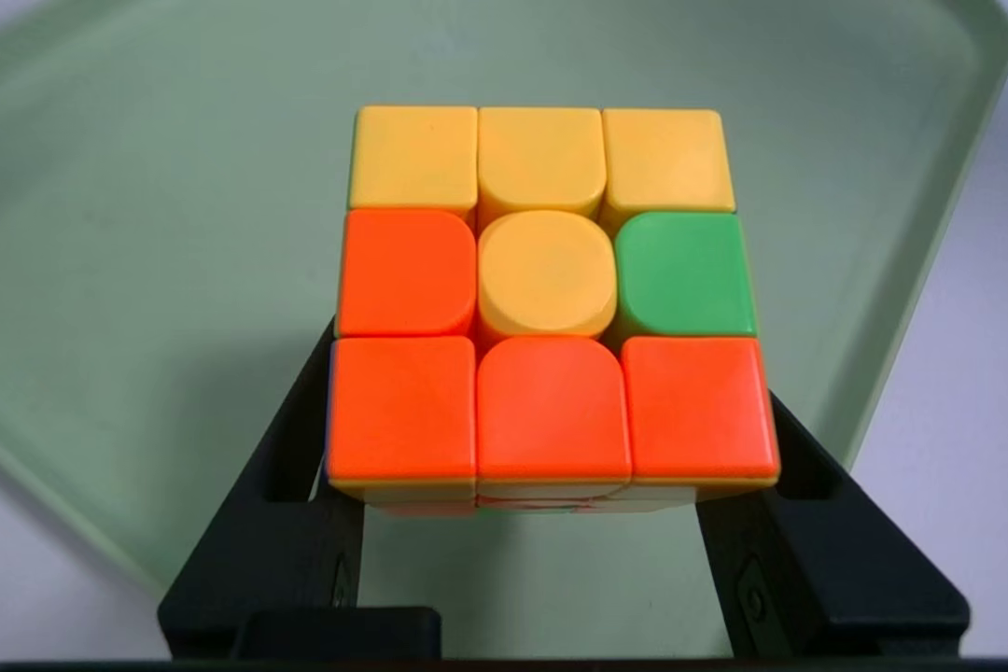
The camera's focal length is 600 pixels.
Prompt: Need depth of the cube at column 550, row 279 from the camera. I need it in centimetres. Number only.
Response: 8.5

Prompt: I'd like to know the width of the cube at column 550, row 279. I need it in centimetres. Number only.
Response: 2.0

